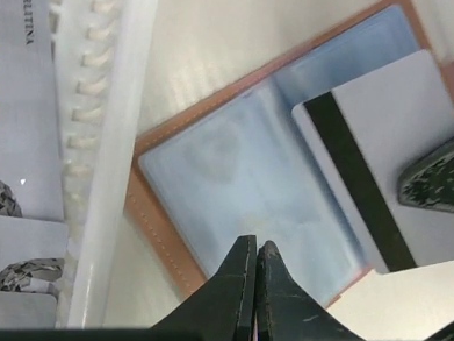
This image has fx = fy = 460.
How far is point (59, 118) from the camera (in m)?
0.16
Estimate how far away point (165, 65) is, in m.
0.17
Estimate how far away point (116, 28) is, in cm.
16.2
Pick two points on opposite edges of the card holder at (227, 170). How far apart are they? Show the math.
Actual span ≈ 10.0 cm
Opposite edges: (251, 74), (363, 272)
Span in pixels = √((363 − 251)² + (272 − 74)²) = 227 px
